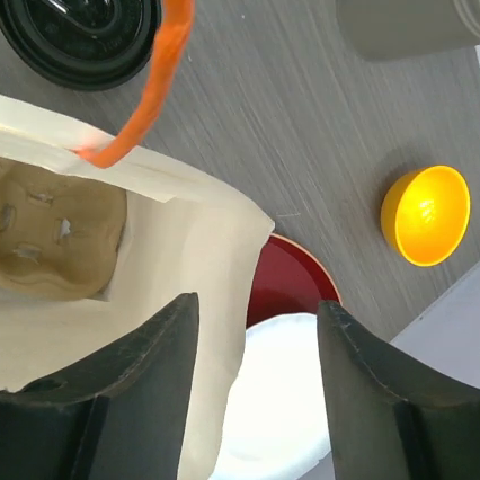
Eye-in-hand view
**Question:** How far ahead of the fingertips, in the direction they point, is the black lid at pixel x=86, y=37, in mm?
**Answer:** 159mm along the approach axis.

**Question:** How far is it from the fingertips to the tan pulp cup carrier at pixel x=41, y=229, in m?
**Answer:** About 0.280m straight-line.

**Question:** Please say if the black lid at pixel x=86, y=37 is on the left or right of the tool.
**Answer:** My answer: left.

